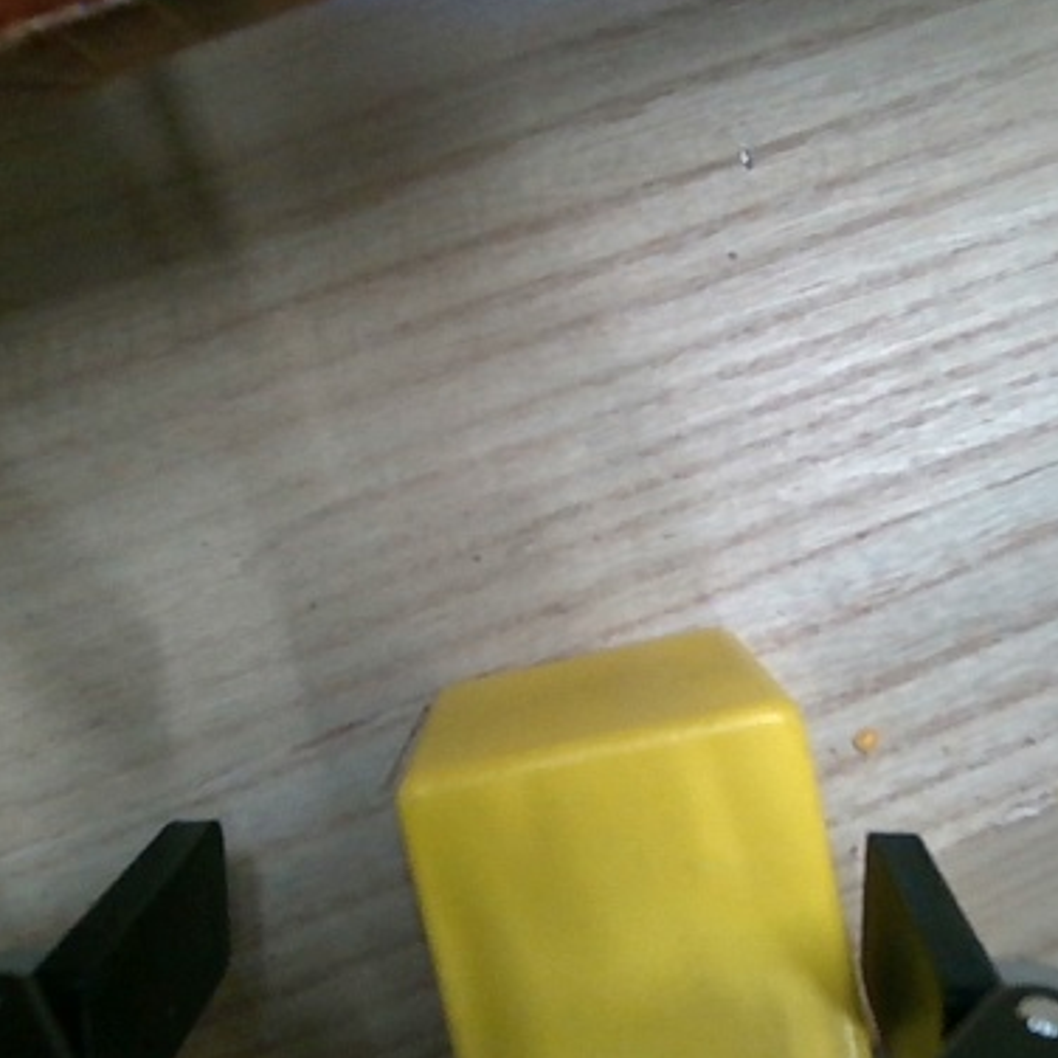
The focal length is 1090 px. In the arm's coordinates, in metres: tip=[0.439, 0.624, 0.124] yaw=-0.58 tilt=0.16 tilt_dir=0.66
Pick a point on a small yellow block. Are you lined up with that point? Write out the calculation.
Small yellow block: pixel (609, 808)
Spot straight below the gripper: (554, 856)
Gap right in the picture ≈ 0.007 m
Gap up in the picture ≈ 0.017 m
Picture right, in the arm's axes = (cos(yaw), sin(yaw)) = (cos(-0.58), sin(-0.58)) = (0.836, -0.548)
Picture up, in the arm's axes = (-sin(yaw), cos(yaw)) = (0.548, 0.836)
Move = gap right * picture right + gap up * picture up = 0.007 * (0.836, -0.548) + 0.017 * (0.548, 0.836) = (0.015, 0.010) m
New position = tip + move = (0.439, 0.624) + (0.015, 0.010) = (0.454, 0.634) m
Length of the move = sqrt(0.015^2 + 0.010^2) = 0.018 m
Lined up (within 0.02 m)? 0.018 < 0.02, so yes
